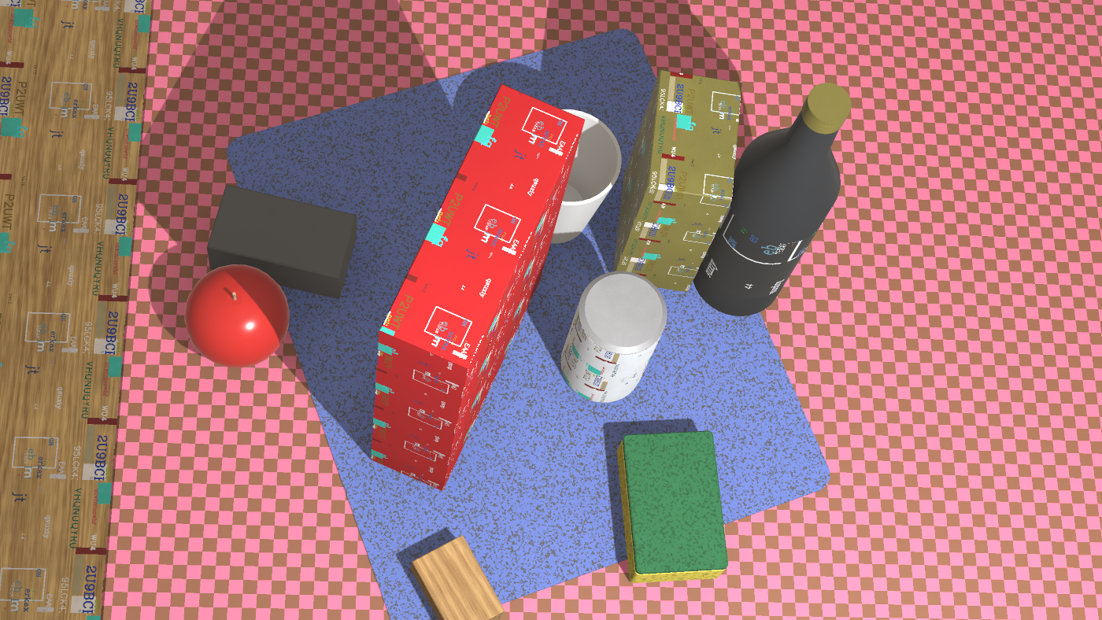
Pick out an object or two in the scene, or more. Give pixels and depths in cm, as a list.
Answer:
- block (456,584): 134.5 cm
- sponge (671,507): 137.3 cm

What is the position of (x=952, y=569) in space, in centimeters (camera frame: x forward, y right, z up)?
(142.1, 31.5, -20.3)

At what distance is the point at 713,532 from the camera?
1.370 metres

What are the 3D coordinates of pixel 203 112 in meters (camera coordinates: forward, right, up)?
(1.492, -0.286, 0.162)

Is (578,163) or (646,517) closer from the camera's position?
(646,517)

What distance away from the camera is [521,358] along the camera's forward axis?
1.443 m

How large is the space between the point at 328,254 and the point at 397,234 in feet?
0.266

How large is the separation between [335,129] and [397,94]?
0.201 ft

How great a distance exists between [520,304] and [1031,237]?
1.538ft

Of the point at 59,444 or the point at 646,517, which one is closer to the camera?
the point at 646,517

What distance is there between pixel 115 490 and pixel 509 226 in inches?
16.16

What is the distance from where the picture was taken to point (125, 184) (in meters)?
2.420

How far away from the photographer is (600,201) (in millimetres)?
1405

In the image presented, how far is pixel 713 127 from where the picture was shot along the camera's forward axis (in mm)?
1332

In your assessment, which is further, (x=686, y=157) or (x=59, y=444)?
(x=59, y=444)

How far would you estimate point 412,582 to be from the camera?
4.490ft

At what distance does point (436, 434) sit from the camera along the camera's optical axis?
127.6 cm

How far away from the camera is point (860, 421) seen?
145.8 cm
